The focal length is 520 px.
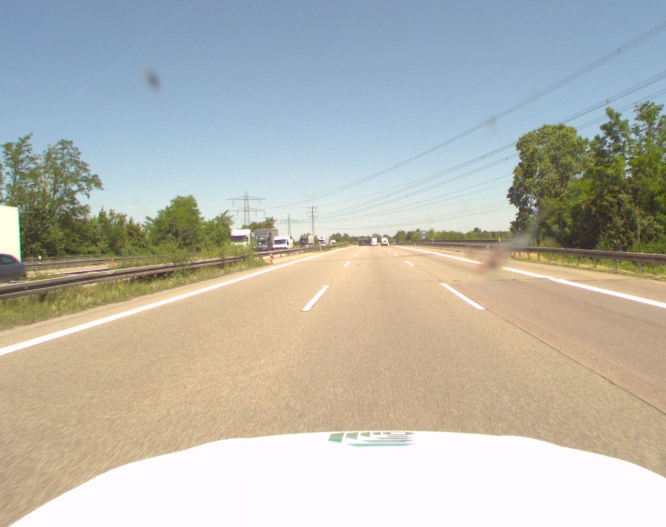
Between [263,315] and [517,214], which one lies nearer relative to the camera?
[263,315]

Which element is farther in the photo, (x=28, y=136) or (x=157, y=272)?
(x=28, y=136)

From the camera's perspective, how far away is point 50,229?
2067 inches

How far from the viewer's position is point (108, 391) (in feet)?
18.6

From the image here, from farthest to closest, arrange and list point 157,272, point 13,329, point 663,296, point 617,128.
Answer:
point 617,128
point 157,272
point 663,296
point 13,329

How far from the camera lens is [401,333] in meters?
8.38

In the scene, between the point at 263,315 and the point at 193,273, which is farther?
the point at 193,273

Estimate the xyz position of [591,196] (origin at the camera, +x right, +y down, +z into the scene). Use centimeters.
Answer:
(1794, -454, 3481)

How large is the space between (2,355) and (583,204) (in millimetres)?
34581

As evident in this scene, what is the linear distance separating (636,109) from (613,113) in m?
2.77

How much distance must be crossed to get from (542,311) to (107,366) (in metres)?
7.90

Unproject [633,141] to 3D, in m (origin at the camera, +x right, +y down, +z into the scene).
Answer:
(18.87, -7.56, 31.24)

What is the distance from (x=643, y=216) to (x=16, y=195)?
50.8 metres

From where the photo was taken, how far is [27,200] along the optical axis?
1984 inches

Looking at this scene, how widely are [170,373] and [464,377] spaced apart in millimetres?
3347

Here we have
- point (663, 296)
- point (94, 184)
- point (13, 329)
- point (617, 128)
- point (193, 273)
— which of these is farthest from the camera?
point (94, 184)

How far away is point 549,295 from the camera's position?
42.7ft

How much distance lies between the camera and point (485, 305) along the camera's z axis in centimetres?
1159

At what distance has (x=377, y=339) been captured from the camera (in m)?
7.99

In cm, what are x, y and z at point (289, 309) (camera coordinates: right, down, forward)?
(-91, 97, 1173)

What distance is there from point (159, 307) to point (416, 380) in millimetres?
8667

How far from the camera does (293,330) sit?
898cm

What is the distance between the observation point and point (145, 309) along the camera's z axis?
13.0 meters
